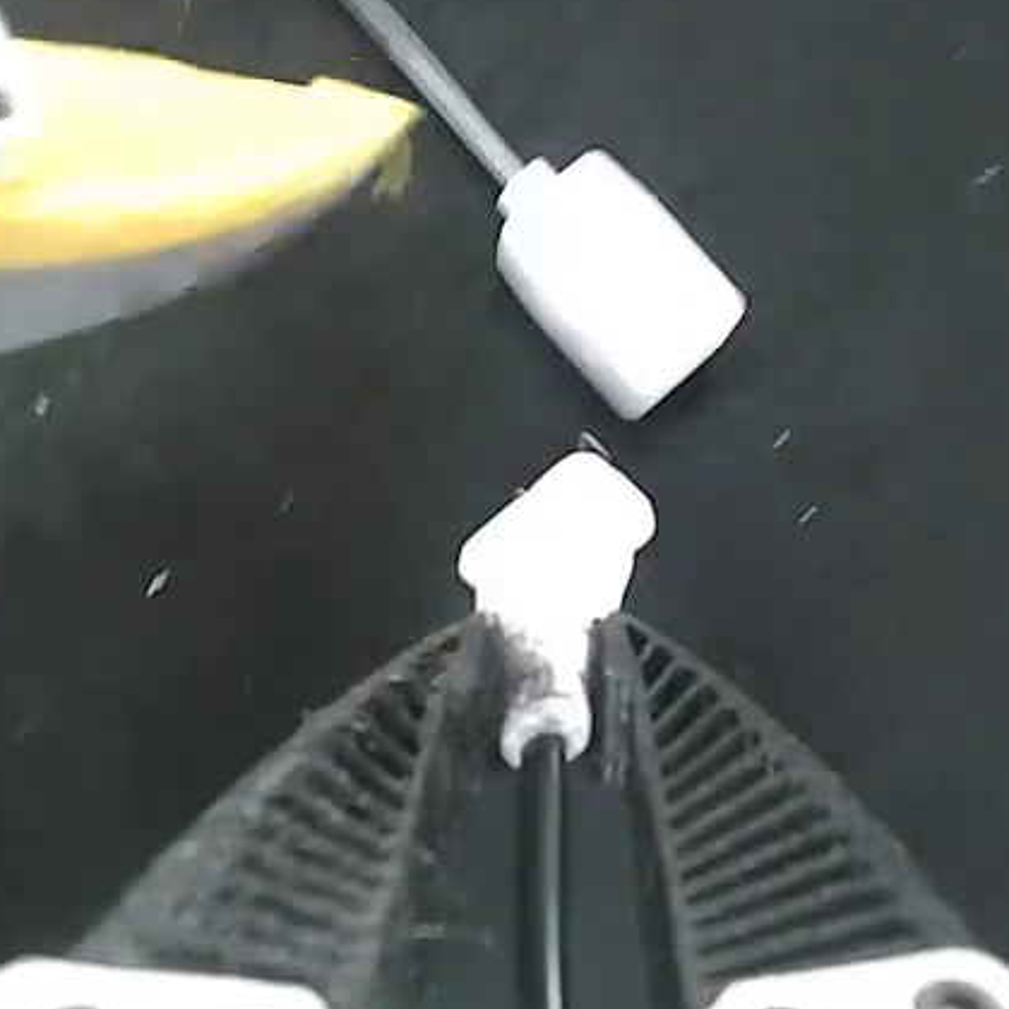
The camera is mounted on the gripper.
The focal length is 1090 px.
<question>The white plug @ x=596, y=258 width? [cm]</question>
<answer>3.7 cm</answer>
<question>Need the white plug @ x=596, y=258's length. [cm]</question>
<answer>6.1 cm</answer>
<question>depth of the white plug @ x=596, y=258
[cm]</question>
<answer>23.2 cm</answer>
